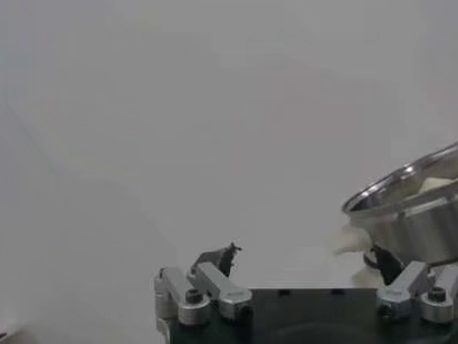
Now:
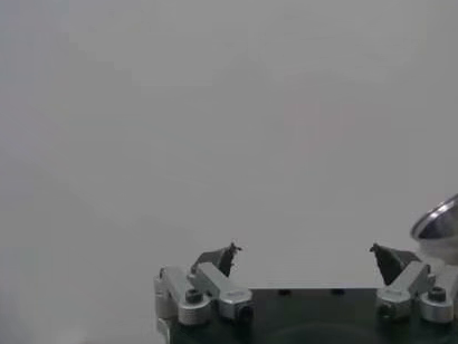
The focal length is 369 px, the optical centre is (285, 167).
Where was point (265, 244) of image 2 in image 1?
[210, 223]
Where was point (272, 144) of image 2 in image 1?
[219, 126]
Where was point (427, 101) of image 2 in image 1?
[368, 90]
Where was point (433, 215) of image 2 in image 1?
[365, 193]
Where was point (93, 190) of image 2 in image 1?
[30, 167]
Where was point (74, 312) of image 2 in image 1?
[7, 293]
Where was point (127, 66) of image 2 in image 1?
[70, 40]
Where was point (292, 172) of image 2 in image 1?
[238, 153]
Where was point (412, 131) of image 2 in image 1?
[354, 117]
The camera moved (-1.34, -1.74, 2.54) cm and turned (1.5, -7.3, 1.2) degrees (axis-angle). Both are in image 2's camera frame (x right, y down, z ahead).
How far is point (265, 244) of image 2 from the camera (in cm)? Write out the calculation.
In image 1: (210, 223)
Lens distortion: small
Corrected for the turn = (210, 223) rotated by (-1.5, 7.3, -1.2) degrees = (259, 233)
Shift in y = 233 − 244 = -11 px
Pixels from centre = 233 − 167 = 66 px
Depth = (focal length × move down − pixels from centre × move ahead) ÷ shift = (369 × (-1.74) − 66 × 2.54) ÷ (-11) = (-642.06 − 167.64) ÷ (-11) = -809.7 ÷ (-11) = 73.6 cm
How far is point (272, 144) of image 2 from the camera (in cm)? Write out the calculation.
In image 1: (219, 126)
Lens distortion: small
Corrected for the turn = (219, 126) rotated by (-1.5, 7.3, -1.2) degrees = (266, 137)
Shift in y = 137 − 144 = -7 px, too small to triangulate
Depth by eye ≈ 73.7 cm
